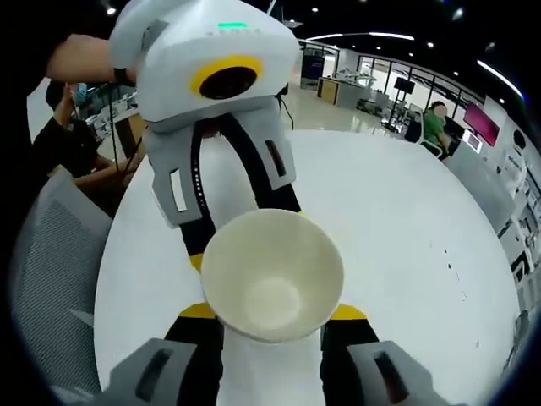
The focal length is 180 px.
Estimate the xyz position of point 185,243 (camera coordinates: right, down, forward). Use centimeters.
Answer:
(-5.7, 1.9, 10.7)

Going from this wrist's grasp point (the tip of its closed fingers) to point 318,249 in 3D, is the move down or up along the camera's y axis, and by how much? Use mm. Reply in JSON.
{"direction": "up", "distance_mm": 36}

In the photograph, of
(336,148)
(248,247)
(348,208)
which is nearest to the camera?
(248,247)

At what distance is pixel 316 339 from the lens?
15.3cm

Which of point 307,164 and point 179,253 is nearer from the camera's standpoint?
point 179,253

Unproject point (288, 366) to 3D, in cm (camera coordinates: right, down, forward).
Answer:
(1.7, 15.5, 13.3)

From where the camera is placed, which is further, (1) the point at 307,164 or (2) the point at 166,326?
(1) the point at 307,164

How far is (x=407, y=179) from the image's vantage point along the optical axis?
0.374 metres

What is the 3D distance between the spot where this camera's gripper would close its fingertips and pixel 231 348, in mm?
100

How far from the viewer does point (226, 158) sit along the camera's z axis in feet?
1.214

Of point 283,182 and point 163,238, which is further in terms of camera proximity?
point 163,238

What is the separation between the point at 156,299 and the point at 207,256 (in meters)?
0.163

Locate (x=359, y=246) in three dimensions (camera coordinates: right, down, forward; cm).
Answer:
(12.7, 4.6, 23.5)

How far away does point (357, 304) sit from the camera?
7.05 inches

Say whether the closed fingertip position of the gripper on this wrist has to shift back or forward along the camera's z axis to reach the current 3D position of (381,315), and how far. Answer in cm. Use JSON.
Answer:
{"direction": "forward", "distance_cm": 3.8}

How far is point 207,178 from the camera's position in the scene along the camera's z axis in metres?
0.321

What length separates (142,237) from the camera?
22.5 centimetres

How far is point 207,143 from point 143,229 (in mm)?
289

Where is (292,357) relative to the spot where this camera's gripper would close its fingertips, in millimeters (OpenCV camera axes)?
(10, 92, 12)

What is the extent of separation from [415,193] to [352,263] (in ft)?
0.996

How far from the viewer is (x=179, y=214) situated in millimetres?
101

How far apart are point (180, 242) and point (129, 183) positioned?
0.246 metres

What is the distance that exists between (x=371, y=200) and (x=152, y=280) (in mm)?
384

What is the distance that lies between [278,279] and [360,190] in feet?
0.931

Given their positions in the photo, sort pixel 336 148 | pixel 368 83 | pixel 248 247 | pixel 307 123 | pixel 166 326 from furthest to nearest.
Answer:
pixel 368 83, pixel 307 123, pixel 336 148, pixel 166 326, pixel 248 247

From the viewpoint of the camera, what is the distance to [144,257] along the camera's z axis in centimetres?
20.3

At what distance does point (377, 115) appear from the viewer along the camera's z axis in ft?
11.754
